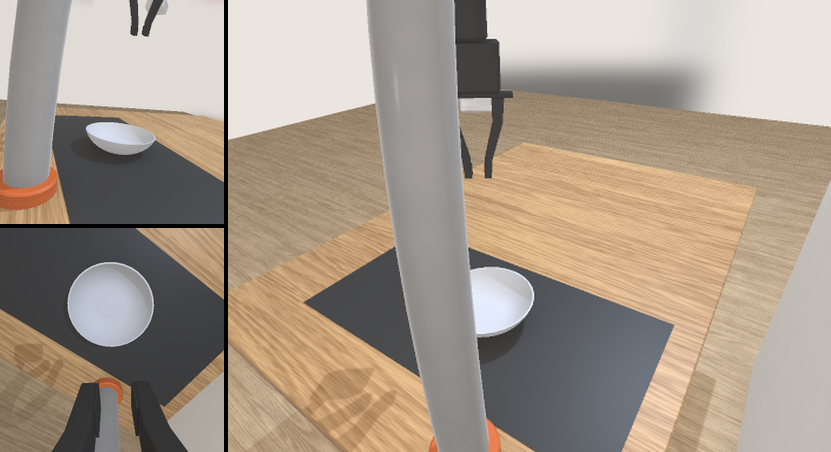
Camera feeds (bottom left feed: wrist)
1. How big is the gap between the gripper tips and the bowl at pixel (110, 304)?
The bowl at pixel (110, 304) is located 273 millimetres from the end effector's fingertips.
